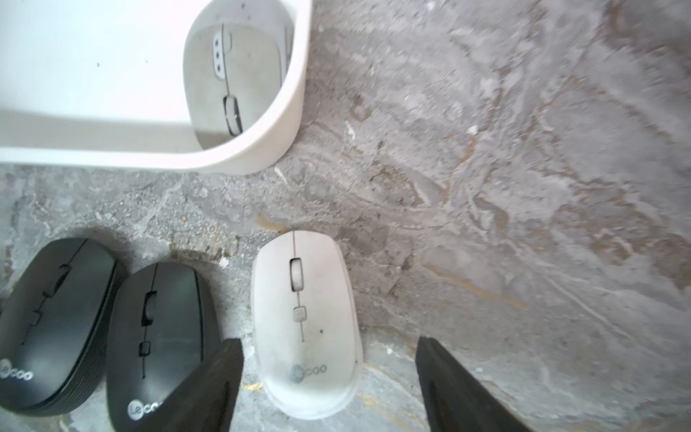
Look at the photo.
> How far are the fingers' ends from the grey mouse at (56, 312) in cm?
around 16.6 cm
> From the tips of the fingers, how far is it to the white mouse at (308, 345) in cm?
around 3.8 cm
